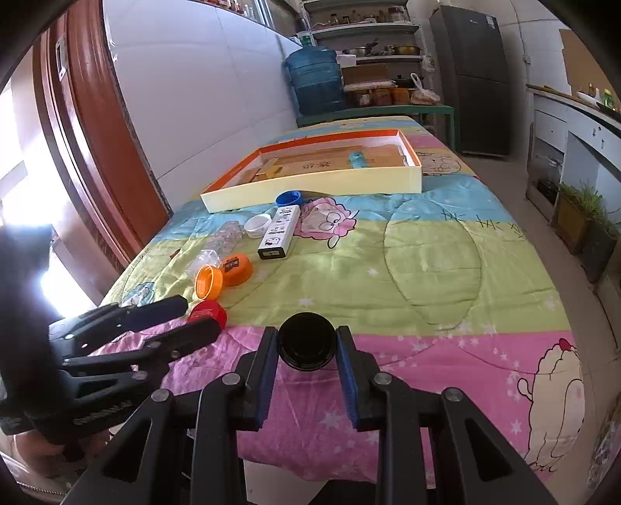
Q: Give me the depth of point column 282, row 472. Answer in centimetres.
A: 8.6 centimetres.
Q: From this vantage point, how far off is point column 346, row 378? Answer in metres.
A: 0.086 metres.
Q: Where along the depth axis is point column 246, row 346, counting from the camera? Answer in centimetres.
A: 14.9 centimetres.
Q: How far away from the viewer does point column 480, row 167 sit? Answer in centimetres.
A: 140.9 centimetres.
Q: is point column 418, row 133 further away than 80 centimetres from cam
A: No.
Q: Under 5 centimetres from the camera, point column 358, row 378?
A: No.
